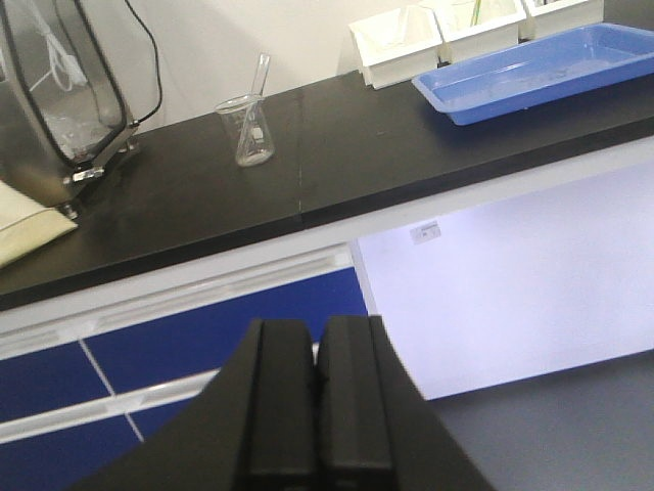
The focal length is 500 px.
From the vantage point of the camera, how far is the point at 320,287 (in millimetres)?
681

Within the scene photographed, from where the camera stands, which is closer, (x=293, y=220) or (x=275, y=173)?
(x=293, y=220)

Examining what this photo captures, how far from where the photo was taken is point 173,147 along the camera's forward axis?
3.523ft

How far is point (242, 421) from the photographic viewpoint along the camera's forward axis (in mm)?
80

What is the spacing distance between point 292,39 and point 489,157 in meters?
0.79

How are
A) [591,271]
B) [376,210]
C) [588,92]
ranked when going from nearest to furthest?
[376,210] < [588,92] < [591,271]

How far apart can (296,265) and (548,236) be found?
2.025 feet

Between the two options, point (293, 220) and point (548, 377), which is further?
point (548, 377)

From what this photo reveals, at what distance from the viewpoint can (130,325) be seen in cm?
69.9

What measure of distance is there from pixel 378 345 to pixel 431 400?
4.027ft

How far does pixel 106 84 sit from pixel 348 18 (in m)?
0.58

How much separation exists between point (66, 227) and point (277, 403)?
0.78 m

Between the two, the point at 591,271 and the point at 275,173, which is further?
the point at 591,271

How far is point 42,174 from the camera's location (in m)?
0.79

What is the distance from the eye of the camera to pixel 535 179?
1.994 feet

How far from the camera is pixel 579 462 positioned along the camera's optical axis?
3.283 ft

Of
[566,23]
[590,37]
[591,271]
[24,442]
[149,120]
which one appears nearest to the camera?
[24,442]

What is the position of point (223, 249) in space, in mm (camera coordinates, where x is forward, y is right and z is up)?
(641, -124, -33)

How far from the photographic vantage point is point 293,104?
1.11 m

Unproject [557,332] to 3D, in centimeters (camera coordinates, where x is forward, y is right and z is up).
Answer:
(114.4, 52.7, -24.6)

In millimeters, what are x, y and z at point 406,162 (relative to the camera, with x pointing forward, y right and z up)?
(661, 111, 79)

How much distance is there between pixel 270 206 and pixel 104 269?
22.4cm

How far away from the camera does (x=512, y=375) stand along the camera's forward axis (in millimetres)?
1194
